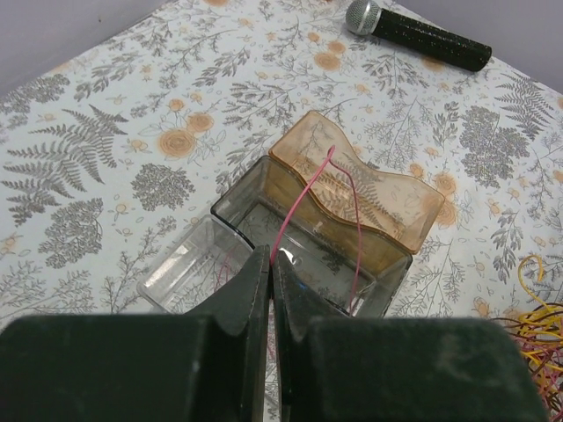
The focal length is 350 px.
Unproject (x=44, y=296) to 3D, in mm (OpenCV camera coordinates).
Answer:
(-194, 69, 287)

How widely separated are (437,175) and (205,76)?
32.2 cm

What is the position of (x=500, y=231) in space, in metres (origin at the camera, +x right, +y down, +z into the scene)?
(0.270, 0.021, 0.407)

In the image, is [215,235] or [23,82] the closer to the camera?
[215,235]

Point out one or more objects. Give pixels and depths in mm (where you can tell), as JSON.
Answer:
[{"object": "dark bin", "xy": [246, 206], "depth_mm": 357}, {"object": "single pink wire", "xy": [291, 212]}]

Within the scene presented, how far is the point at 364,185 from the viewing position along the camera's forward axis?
320 mm

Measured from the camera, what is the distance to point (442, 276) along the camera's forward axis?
363mm

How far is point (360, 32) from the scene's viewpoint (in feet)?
1.736

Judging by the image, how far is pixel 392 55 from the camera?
1.764 ft

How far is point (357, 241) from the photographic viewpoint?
1.071 feet

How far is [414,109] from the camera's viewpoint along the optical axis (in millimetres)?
485

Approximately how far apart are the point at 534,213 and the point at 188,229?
42.3cm

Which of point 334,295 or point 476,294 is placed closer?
point 334,295

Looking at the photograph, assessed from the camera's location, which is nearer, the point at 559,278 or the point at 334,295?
the point at 334,295

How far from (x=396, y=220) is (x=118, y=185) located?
273 millimetres

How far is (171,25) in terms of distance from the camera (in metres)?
0.481

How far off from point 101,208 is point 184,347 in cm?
34.2

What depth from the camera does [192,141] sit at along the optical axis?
39.1cm
